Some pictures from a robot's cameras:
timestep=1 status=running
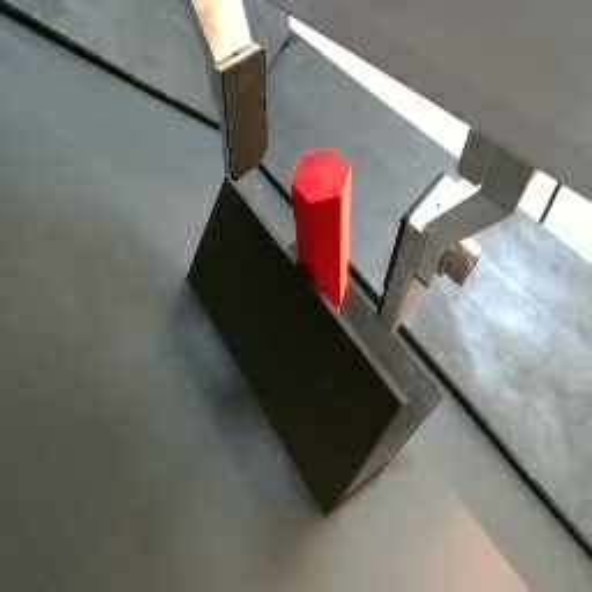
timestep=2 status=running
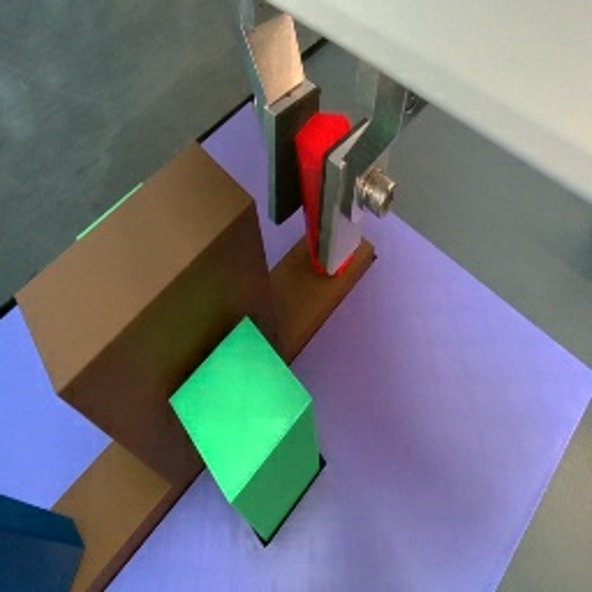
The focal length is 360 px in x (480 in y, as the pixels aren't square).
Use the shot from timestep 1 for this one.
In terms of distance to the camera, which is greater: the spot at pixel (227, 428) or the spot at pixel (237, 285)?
spot at pixel (237, 285)
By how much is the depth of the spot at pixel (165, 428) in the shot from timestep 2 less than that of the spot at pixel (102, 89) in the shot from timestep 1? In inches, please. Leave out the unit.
8.3
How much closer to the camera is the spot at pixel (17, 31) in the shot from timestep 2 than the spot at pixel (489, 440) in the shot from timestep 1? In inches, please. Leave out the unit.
2.0
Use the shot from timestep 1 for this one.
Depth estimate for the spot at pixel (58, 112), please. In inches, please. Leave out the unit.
9.6
